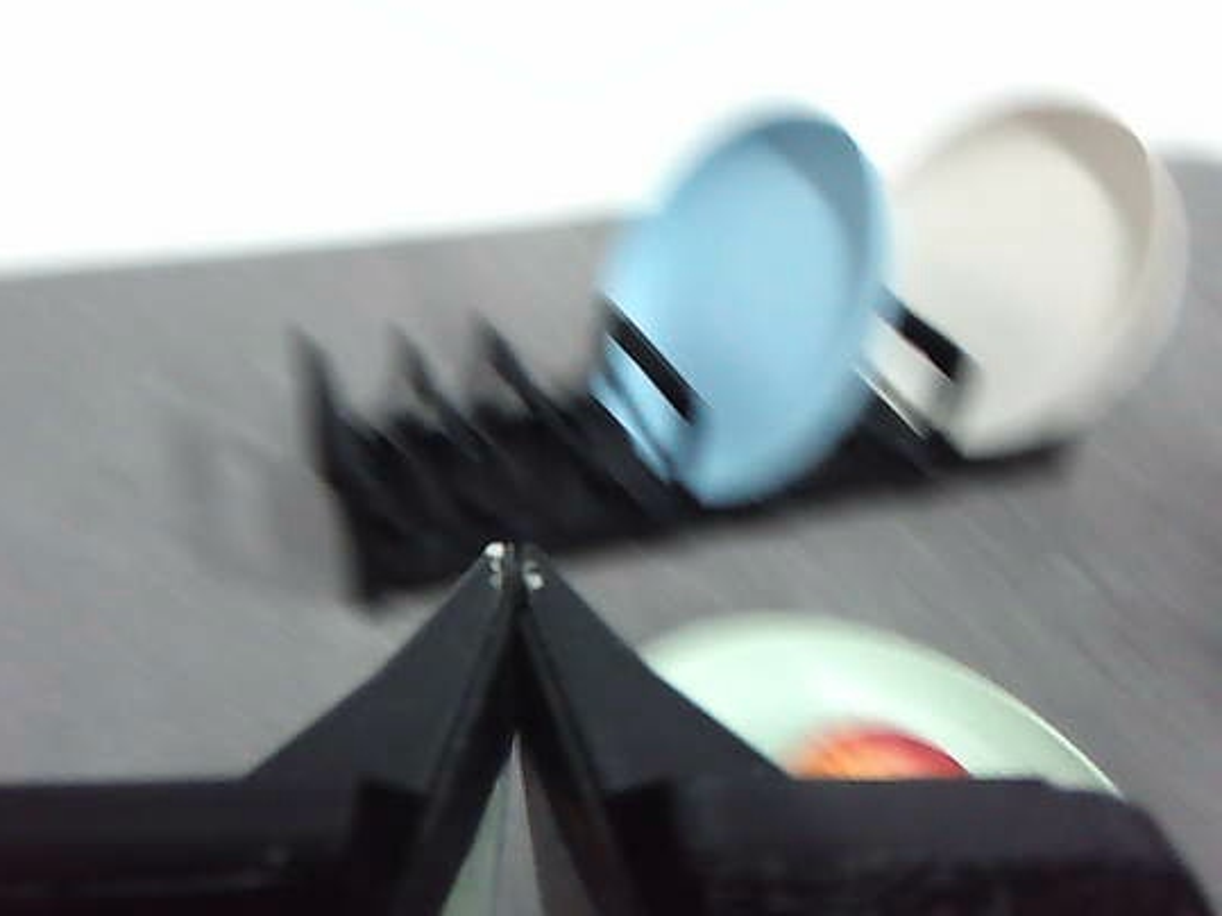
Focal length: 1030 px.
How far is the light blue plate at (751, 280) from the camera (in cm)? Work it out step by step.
True size ≈ 18.1 cm
Opposite edges: (629, 433), (881, 194)
Size in pixels = sqrt((881 - 629)^2 + (433 - 194)^2) = 347 px
Depth = focal length * true size / size in pixels = 1030 * 18.1 / 347 = 53.7 cm
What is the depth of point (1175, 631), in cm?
46.7
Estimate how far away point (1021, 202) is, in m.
0.599
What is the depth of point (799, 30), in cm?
86.7
